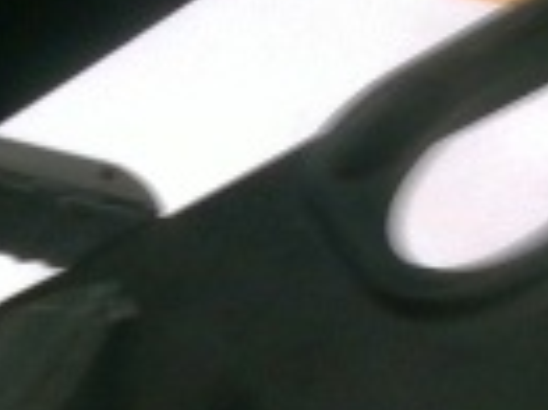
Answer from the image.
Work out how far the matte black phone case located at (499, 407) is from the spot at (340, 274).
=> 43 mm.
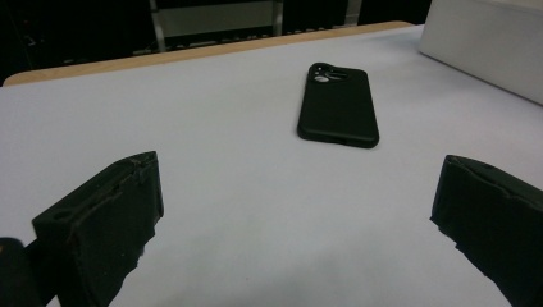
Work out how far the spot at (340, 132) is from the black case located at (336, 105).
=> 48 mm.
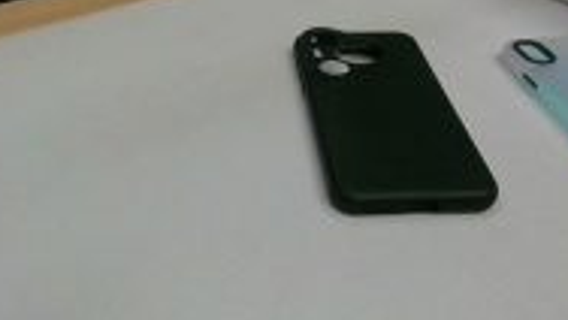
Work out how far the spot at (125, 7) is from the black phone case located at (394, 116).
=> 221 mm.
